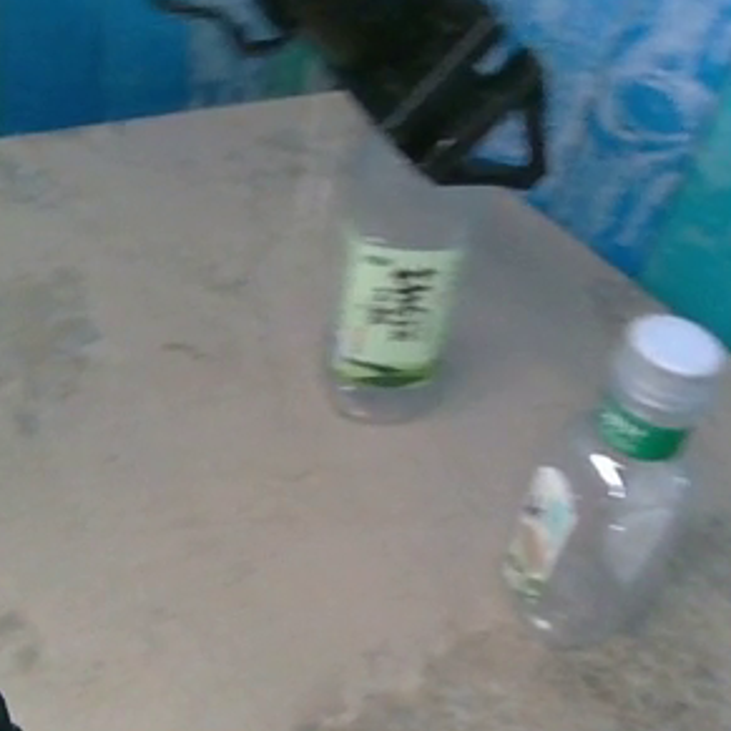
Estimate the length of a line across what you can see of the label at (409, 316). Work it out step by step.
True size ≈ 5.7 cm
Edges: (339, 307), (448, 322)
Size in pixels = √((448 - 339)² + (322 - 307)²) = 110 px
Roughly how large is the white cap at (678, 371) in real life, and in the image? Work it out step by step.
True size ≈ 3.9 cm
Edges: (620, 342), (712, 388)
Size in pixels = √((712 - 620)² + (388 - 342)²) = 103 px
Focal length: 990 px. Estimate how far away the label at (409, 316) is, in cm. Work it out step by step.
Depth = focal length × true size / size in pixels = 990 × 5.7 / 110 = 51.3 cm
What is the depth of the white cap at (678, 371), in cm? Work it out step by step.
Depth = focal length × true size / size in pixels = 990 × 3.9 / 103 = 37.5 cm
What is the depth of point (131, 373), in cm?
53.8
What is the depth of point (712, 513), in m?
0.560
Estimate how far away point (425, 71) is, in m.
0.386
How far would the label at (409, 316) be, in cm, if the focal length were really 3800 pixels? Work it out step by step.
Depth = focal length × true size / size in pixels = 3800 × 5.7 / 110 = 196.9 cm
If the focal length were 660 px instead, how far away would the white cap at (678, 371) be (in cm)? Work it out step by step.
Depth = focal length × true size / size in pixels = 660 × 3.9 / 103 = 25.0 cm
